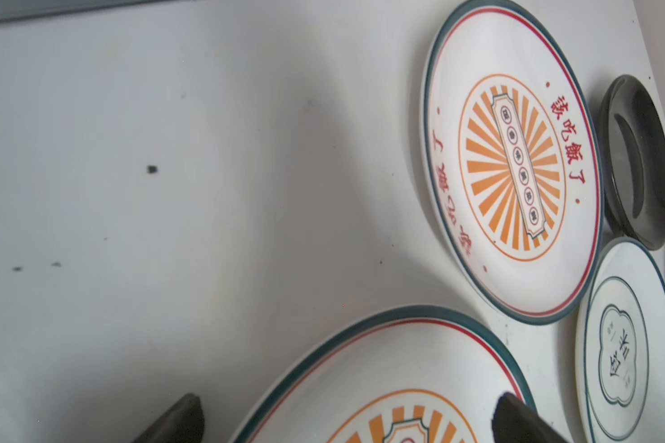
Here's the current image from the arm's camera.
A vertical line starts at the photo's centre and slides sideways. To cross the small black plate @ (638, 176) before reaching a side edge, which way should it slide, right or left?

right

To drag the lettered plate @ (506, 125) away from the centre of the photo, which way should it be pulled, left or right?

right

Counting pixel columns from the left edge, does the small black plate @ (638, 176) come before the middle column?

no

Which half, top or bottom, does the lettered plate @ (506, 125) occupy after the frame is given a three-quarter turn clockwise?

top

